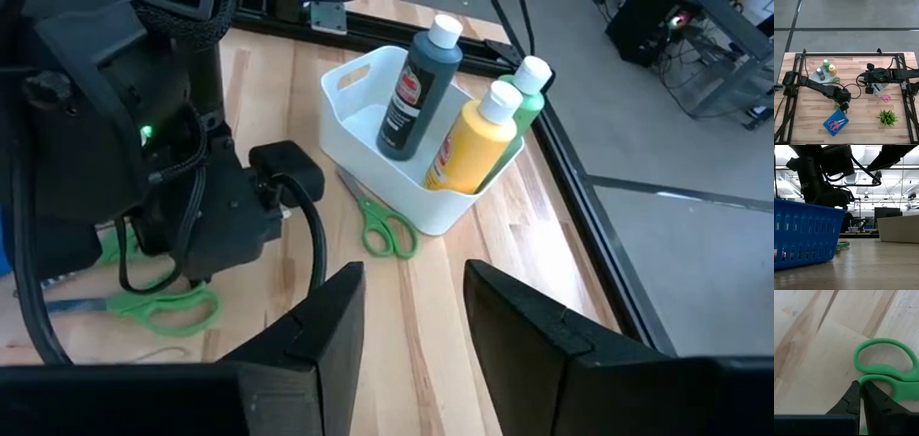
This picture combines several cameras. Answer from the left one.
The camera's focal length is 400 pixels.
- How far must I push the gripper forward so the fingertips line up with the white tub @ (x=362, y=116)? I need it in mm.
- About 403 millimeters.
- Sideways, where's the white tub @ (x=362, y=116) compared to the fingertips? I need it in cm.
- Roughly 3.9 centimeters left.
